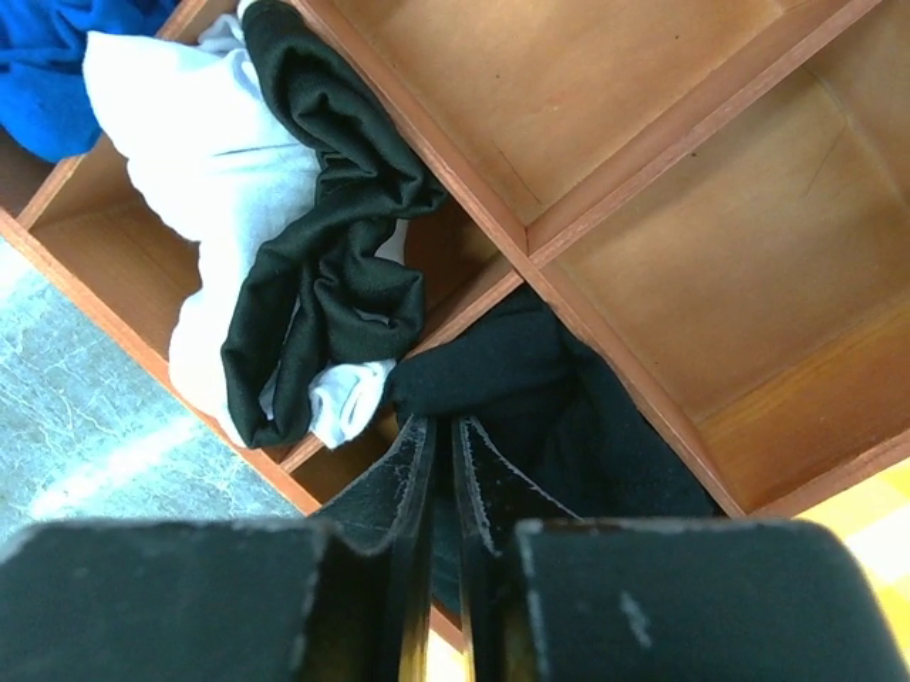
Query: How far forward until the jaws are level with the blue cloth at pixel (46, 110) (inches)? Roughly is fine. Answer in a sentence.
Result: To be level with the blue cloth at pixel (46, 110), the gripper must still advance 1 in.
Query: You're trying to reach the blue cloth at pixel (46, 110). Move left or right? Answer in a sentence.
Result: Compared with the jaws, the blue cloth at pixel (46, 110) is off to the left.
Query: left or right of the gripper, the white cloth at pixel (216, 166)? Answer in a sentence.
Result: The lateral correction needed for the white cloth at pixel (216, 166) is to the left.
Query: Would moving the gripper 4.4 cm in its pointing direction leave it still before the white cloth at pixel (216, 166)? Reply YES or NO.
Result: NO
